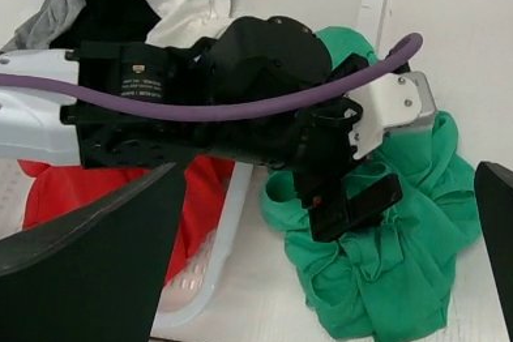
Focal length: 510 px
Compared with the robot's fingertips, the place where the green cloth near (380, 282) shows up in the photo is lower.
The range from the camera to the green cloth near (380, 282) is 44 centimeters.
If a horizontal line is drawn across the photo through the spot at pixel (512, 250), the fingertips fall above it.
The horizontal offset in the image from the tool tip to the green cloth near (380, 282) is 4 centimeters right.
